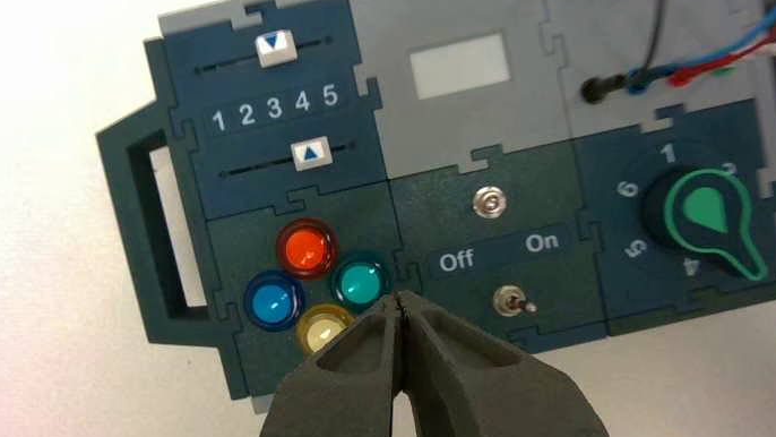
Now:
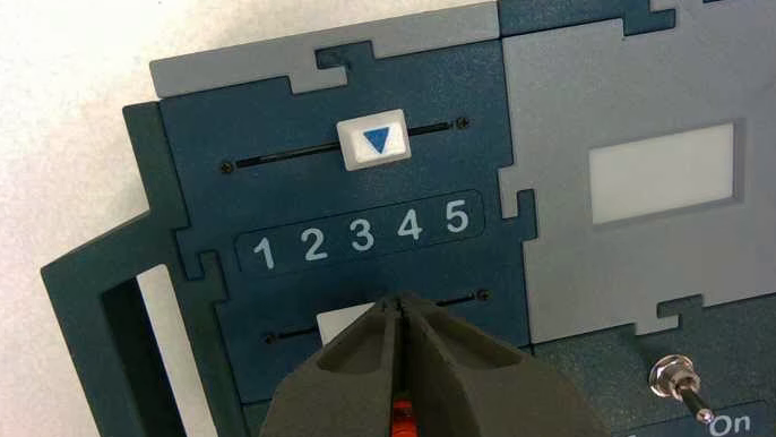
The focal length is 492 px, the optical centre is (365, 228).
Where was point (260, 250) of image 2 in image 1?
[216, 118]
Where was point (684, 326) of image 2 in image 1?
[493, 167]
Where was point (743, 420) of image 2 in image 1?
[551, 238]
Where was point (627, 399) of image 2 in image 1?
[461, 220]
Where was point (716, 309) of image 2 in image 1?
[512, 155]
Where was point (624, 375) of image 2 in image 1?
[456, 202]
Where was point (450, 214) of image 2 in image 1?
[326, 94]
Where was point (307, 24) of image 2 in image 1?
hidden
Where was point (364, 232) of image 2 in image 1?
[276, 106]
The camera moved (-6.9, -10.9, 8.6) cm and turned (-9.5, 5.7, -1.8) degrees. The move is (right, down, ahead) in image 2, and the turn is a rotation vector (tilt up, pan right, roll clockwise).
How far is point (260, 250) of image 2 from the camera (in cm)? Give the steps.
Match in image 1: (216, 118)
Lens distortion: small
With the camera's turn undone = (216, 118) rotated by (9.5, -5.7, 1.8) degrees = (156, 16)
Parallax in y = 16 - 250 = -234 px
Pixels from centre = 16 - 228 = -212 px
Depth = (focal length * move down - pixels from centre * move ahead) / parallax = (492 * (-10.9) - (-212) * 8.6) / (-234) = (-5362.8 - (-1823.2)) / (-234) = -3539.6 / (-234) = 15.1 cm
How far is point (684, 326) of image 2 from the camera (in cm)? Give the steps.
Match in image 1: (493, 167)
Lens distortion: small
With the camera's turn undone = (493, 167) rotated by (9.5, -5.7, 1.8) degrees = (448, 87)
Parallax in y = 87 - 326 = -239 px
Pixels from centre = 87 - 228 = -141 px
Depth = (focal length * move down - pixels from centre * move ahead) / parallax = (492 * (-10.9) - (-141) * 8.6) / (-239) = (-5362.8 - (-1212.6)) / (-239) = -4150.2 / (-239) = 17.4 cm
